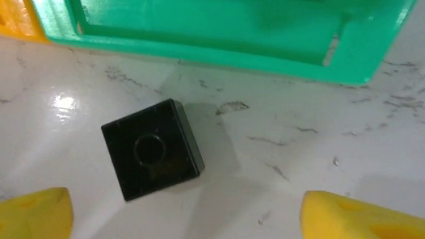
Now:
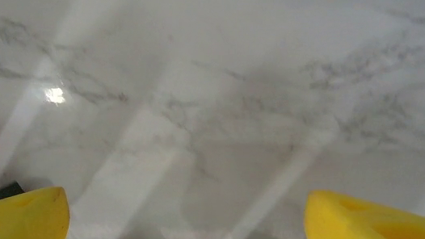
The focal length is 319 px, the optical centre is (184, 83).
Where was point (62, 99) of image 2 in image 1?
out of view
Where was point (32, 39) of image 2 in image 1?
hidden
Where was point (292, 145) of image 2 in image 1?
out of view
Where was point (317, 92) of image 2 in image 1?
out of view
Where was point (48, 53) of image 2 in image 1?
out of view
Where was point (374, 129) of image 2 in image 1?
out of view
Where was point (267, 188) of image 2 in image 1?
out of view
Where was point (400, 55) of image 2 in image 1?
out of view
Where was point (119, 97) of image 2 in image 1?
out of view
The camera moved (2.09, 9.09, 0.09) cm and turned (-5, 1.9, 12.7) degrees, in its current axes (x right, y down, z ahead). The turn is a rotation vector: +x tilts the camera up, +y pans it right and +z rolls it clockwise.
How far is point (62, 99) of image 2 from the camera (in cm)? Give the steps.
Match in image 1: out of view, so can't triangulate
Depth by eye ≈ 15.2 cm
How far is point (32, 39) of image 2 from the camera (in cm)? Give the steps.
Match in image 1: hidden, so can't triangulate
Depth by eye ≈ 15.5 cm
